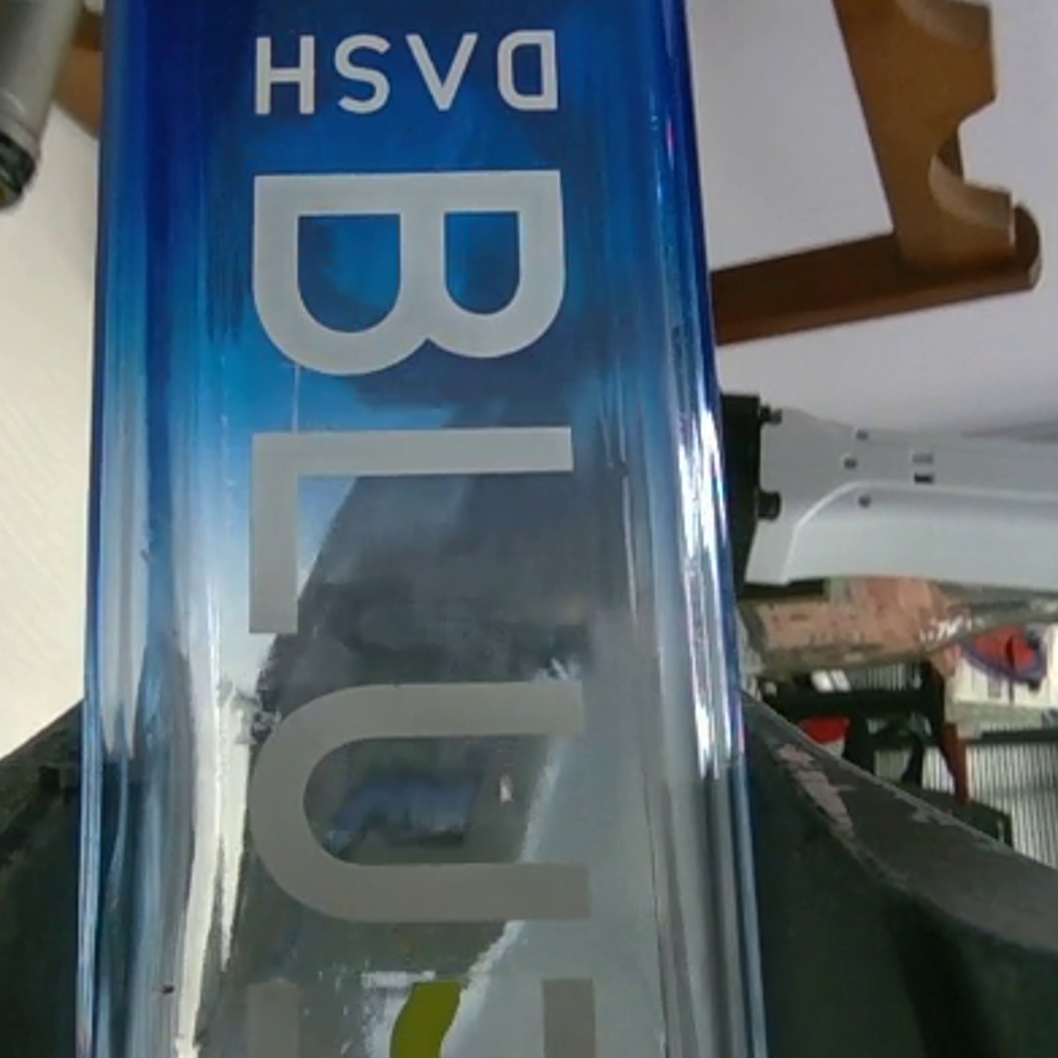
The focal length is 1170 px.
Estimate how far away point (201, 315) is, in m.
0.108
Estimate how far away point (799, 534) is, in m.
0.484
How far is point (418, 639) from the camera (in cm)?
10.2
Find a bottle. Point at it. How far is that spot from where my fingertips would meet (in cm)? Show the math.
Where the fingertips would meet: at (423, 678), depth ≈ 14.9 cm
Bottle: at (415, 975), depth ≈ 9.6 cm
Ahead = object depth - fingertip depth = 9.6 - 14.9 = -5.3 cm
Right of the fingertips ≈ 0.0 cm
Down from the fingertips ≈ 1.8 cm
Total distance = √(ahead² + right² + down²) = √((-5.3)² + 0.0² + 1.8²) = 5.6 cm
